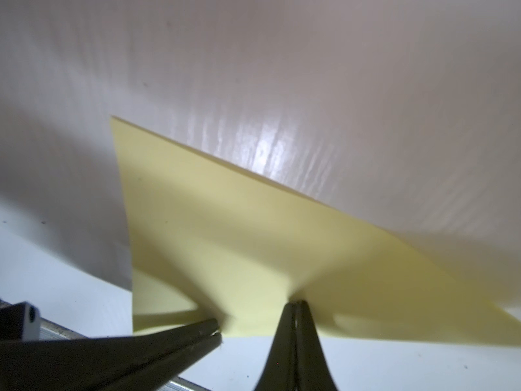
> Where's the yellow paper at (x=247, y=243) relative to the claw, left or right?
Left
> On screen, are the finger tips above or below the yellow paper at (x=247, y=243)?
Below
